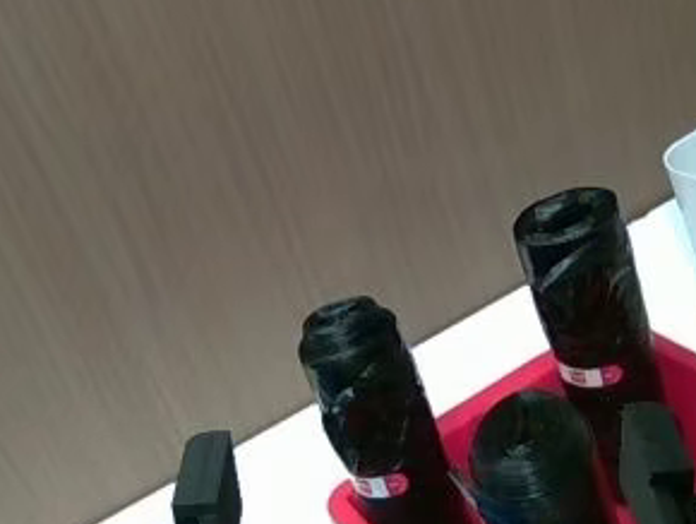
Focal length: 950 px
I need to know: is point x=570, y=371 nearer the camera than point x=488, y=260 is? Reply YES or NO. YES
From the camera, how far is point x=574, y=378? ~421 mm
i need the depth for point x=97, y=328 ~561 mm
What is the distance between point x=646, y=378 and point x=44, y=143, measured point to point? ~333 mm
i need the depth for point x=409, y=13 ~583 mm
